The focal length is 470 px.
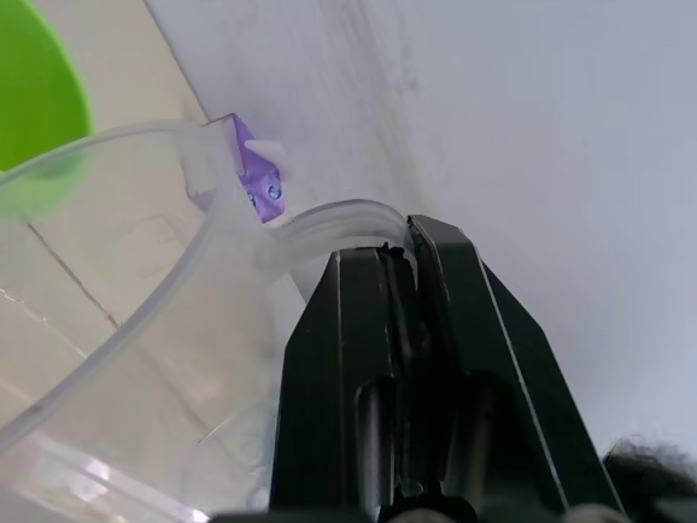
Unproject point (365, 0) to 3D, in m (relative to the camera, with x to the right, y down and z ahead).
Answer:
(0.022, -0.328, 0.588)

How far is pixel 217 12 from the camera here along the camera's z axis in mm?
623

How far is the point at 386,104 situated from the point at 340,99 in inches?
2.55

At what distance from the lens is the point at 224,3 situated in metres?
0.616

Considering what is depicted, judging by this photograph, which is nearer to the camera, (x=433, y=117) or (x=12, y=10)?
(x=12, y=10)

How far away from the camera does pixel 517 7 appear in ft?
1.838

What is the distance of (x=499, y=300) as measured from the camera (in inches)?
2.62

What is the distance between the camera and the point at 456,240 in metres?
0.075

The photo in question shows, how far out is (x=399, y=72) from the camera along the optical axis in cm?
62.8

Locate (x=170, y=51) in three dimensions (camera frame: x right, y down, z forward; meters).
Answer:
(-0.254, -0.301, 0.670)

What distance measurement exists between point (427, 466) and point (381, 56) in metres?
0.631

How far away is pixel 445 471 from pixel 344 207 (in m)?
0.049

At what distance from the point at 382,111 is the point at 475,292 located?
63.2 cm

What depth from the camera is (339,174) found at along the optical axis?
71.9 centimetres

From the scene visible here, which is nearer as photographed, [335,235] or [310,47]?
[335,235]

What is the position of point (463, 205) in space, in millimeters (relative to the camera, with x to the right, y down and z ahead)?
(173, -84, 707)

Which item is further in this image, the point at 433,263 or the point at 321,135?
the point at 321,135

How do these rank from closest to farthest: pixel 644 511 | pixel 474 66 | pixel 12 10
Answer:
pixel 644 511
pixel 12 10
pixel 474 66

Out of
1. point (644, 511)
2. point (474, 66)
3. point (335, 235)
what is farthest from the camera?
point (474, 66)

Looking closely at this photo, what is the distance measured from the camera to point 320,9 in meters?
0.601

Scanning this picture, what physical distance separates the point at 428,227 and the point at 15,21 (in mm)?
269

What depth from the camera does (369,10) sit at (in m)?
0.593

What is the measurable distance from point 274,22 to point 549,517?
675 mm
